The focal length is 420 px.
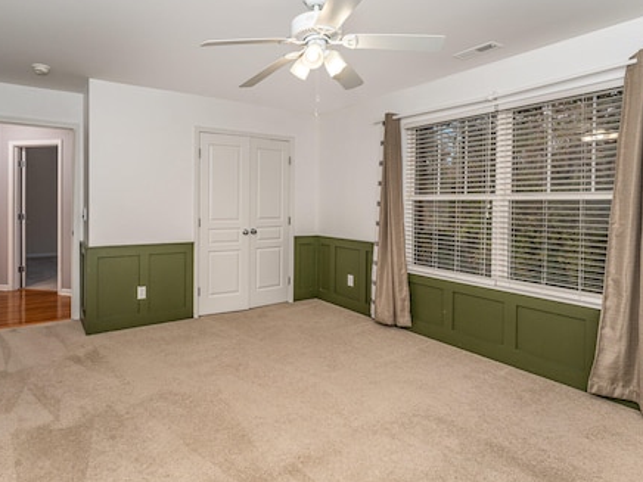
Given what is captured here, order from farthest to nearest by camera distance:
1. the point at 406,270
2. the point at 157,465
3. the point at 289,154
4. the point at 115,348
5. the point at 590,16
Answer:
the point at 289,154
the point at 406,270
the point at 115,348
the point at 590,16
the point at 157,465

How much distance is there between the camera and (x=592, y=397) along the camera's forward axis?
3.16m

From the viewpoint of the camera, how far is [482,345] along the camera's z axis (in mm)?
3862

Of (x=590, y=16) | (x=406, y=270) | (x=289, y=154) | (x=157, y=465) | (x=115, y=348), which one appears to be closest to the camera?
(x=157, y=465)

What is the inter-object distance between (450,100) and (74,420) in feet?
12.6

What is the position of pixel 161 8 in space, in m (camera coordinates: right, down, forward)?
(-0.97, -1.41, 2.34)

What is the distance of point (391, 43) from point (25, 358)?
11.6 ft

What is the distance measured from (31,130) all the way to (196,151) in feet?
8.69

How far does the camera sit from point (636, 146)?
112 inches

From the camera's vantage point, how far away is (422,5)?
247cm

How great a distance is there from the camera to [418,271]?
4.38 m

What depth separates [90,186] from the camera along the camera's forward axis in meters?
3.80

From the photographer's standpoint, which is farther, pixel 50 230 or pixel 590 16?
pixel 50 230

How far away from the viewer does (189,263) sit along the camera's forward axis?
4.52 meters

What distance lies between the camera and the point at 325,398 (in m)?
2.87

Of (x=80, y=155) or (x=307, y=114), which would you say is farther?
(x=307, y=114)

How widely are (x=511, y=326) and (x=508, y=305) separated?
0.16 m

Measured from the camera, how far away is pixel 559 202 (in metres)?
3.37

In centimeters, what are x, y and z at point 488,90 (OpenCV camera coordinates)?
(137, -127, 367)

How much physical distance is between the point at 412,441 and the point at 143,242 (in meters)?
3.11

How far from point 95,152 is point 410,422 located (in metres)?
3.49

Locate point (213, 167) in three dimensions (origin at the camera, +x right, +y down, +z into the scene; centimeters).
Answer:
(-125, -85, 463)

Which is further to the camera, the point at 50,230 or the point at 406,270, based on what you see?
the point at 50,230
